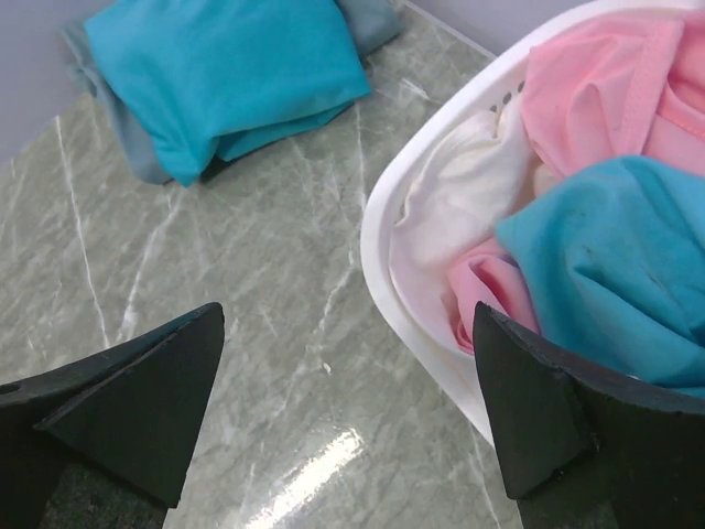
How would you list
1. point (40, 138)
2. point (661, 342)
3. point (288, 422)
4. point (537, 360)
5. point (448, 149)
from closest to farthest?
1. point (537, 360)
2. point (661, 342)
3. point (448, 149)
4. point (288, 422)
5. point (40, 138)

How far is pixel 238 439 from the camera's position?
0.309 m

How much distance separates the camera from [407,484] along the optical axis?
0.271m

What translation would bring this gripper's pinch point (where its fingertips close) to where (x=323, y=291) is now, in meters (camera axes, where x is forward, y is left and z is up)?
(0.177, 0.024, -0.003)

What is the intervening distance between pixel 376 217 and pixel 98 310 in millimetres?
287

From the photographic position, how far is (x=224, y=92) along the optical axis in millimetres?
331

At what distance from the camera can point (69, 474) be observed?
7.3 cm

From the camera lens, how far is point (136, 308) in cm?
36.9

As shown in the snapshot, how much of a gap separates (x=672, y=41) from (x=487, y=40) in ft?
0.657

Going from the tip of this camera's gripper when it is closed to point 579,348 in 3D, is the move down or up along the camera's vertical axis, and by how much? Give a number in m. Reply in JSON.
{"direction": "down", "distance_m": 0.022}

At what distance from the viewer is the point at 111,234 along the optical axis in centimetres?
40.2

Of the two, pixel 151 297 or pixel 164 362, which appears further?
pixel 151 297

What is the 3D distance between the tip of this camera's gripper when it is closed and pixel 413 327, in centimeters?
6.9

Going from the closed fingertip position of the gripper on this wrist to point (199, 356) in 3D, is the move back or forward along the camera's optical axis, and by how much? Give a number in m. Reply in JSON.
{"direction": "back", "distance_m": 0.021}

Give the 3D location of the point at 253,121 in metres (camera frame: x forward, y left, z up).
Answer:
(0.329, 0.082, 0.107)

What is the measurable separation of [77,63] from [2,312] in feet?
0.873

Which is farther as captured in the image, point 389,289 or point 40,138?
point 40,138

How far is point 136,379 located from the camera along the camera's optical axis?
0.305 ft

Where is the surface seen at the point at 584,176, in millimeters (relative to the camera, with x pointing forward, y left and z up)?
(204, -105, 41)

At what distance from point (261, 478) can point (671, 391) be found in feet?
0.923

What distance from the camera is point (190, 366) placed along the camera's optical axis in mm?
121

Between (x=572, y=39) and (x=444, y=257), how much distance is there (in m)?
0.131

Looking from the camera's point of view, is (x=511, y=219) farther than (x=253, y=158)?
No

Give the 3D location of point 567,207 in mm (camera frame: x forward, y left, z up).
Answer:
(206, -98, 26)

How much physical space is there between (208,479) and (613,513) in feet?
0.991

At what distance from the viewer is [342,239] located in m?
0.336

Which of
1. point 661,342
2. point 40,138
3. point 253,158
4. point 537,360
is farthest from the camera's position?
point 40,138
